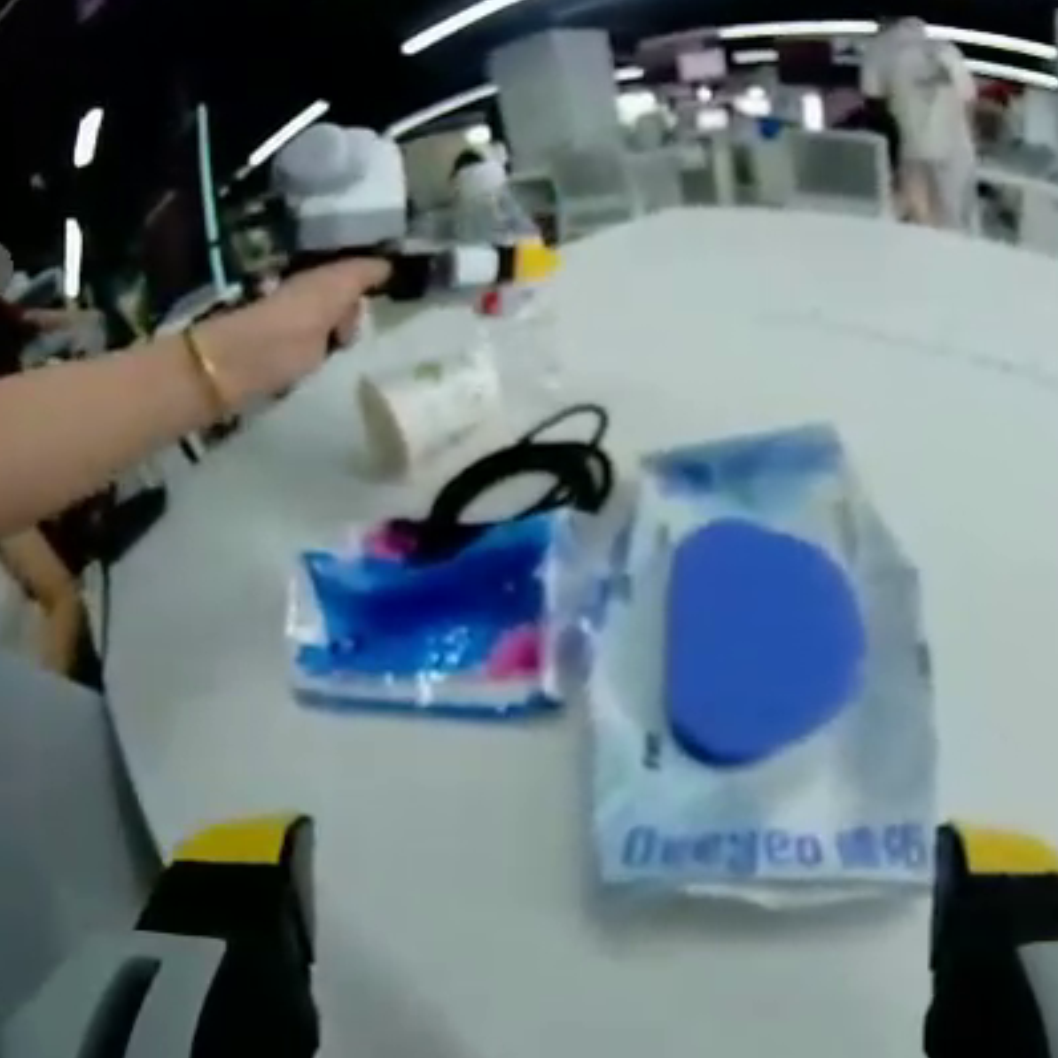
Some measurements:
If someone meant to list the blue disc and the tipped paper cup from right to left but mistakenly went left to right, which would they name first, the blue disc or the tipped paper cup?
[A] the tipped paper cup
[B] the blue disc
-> A
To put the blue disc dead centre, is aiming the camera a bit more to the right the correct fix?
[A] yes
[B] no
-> A
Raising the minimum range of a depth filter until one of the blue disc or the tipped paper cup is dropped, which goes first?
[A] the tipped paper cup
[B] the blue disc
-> B
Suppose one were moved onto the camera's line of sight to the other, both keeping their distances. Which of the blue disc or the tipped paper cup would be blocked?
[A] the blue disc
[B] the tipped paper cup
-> B
